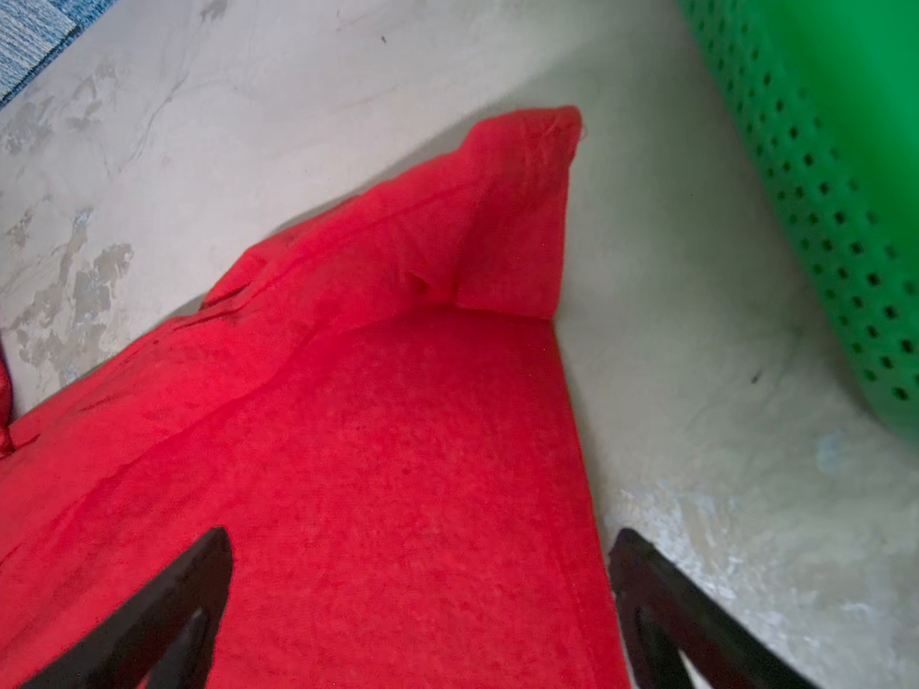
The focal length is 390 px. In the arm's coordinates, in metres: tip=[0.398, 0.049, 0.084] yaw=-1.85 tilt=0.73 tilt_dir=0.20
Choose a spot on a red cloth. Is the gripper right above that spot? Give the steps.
Red cloth: at (345, 417)
Spot straight below the gripper: (481, 502)
Gap right in the image: about -0.062 m
Gap up in the image: about 0.030 m
Image right, in the arm's axes = (cos(yaw), sin(yaw)) = (cos(-1.85), sin(-1.85)) = (-0.276, -0.961)
Image up, in the arm's axes = (-sin(yaw), cos(yaw)) = (0.961, -0.276)
Move = gap right * image right + gap up * image up = -0.062 * (-0.276, -0.961) + 0.030 * (0.961, -0.276) = (0.046, 0.051) m
New position = tip + move = (0.398, 0.049) + (0.046, 0.051) = (0.444, 0.100) m
Length of the move = sqrt(0.046^2 + 0.051^2) = 0.069 m
Lined up (within 0.02 m)? 0.069 >= 0.02, so no
